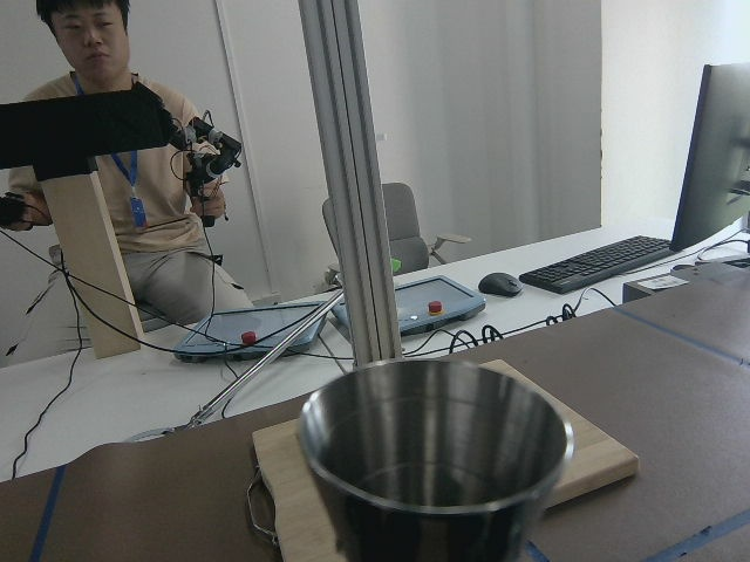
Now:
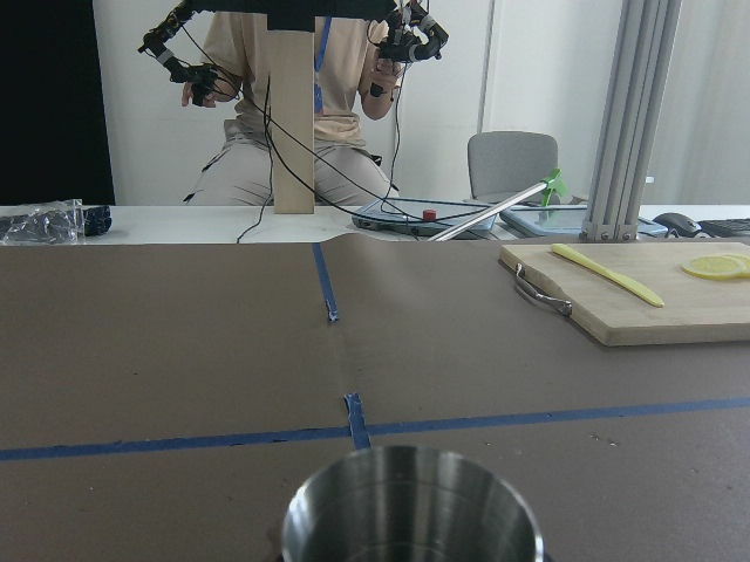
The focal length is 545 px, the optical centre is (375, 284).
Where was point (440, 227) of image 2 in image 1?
[260, 351]
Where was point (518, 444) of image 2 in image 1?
out of view
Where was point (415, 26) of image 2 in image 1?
[204, 141]
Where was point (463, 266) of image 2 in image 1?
[208, 472]
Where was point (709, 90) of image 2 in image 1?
[539, 113]
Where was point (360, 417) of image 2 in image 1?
out of view
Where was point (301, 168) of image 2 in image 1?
[113, 308]
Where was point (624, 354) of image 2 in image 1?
out of view
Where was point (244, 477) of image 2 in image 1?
out of view
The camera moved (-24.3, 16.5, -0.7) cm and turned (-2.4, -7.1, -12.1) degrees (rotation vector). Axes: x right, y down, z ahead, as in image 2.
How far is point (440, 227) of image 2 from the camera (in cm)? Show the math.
In image 1: (260, 351)
Lens distortion: small
Corrected for the turn = (260, 351) rotated by (2.4, 7.1, 12.1) degrees = (320, 309)
Disparity in x = 320 - 440 = -120 px
Pixels from centre = 320 - 375 = -55 px
Depth = (focal length * move right - pixels from centre * move ahead) / disparity = (545 * (-24.3) - (-55) * (-0.7)) / (-120) = (-13243.5 - 38.5) / (-120) = -13282 / (-120) = 110.7 cm
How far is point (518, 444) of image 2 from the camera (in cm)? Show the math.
In image 1: out of view, so can't triangulate
Depth by eye: about 31.5 cm
